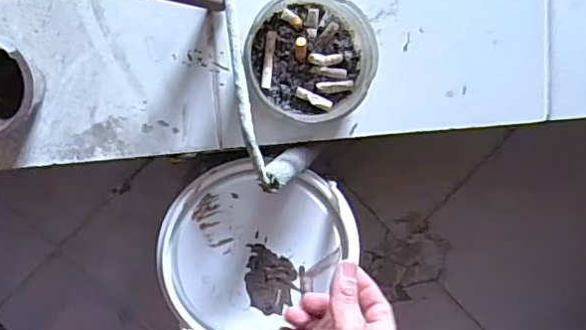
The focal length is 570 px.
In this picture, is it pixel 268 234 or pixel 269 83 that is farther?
pixel 268 234

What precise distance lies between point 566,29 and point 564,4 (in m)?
0.02

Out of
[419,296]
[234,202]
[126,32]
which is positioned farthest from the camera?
[419,296]

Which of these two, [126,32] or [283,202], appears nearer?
[126,32]

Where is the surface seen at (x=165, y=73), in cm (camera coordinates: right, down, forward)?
(-10.8, -7.8, 47.1)

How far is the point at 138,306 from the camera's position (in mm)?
700

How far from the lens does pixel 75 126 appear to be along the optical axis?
465 millimetres

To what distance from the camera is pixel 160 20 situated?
18.33 inches

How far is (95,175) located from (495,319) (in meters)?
0.56

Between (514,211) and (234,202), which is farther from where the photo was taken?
(514,211)

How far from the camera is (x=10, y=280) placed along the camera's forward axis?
672mm

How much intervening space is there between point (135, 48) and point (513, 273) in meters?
0.60

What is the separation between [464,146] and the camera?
2.523ft

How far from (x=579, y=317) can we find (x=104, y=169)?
677 mm

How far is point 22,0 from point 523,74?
44.5 cm

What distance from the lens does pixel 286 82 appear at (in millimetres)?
475

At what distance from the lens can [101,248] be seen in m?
0.69

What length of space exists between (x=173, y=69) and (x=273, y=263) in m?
0.20

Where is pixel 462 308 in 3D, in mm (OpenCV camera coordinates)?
(229, 194, 780)

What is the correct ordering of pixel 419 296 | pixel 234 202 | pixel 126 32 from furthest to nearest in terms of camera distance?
pixel 419 296, pixel 234 202, pixel 126 32

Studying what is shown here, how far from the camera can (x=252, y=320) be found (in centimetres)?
52.7

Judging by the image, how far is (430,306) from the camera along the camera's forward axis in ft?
2.53

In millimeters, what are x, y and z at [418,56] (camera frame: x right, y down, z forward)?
(112, -98, 510)
